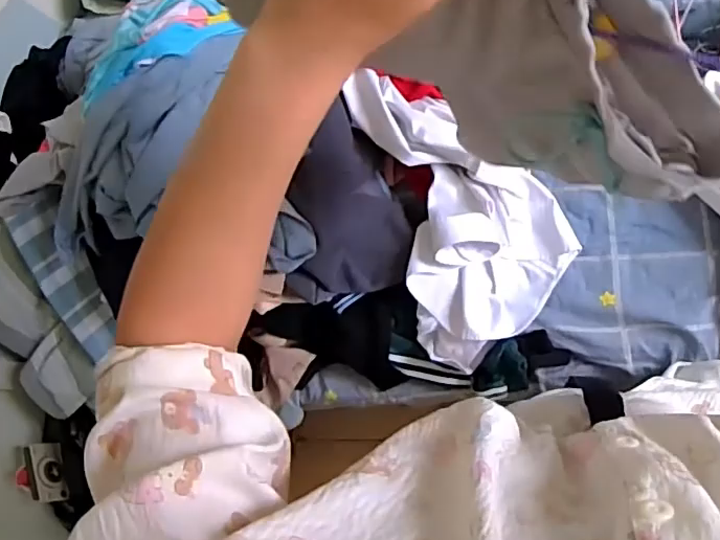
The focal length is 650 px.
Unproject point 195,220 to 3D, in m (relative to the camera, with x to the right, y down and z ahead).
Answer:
(-0.089, -0.024, 0.337)

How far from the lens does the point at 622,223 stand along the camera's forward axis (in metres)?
0.915

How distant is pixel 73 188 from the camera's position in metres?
1.010

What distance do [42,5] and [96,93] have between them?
2.332 feet

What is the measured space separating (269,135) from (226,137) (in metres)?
0.023

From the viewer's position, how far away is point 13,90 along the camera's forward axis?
4.525 ft

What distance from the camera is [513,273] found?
964 mm

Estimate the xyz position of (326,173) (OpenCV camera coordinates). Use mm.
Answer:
(-54, -147, 1000)

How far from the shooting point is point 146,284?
35.9 cm

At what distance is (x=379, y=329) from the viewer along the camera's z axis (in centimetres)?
101.0

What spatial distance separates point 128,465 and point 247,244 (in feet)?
0.440

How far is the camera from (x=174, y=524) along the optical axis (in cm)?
25.9

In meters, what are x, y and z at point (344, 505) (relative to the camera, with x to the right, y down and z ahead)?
(-0.013, 0.111, 0.295)

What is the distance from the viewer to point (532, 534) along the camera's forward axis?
0.284 m

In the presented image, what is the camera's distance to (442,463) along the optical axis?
1.120 ft
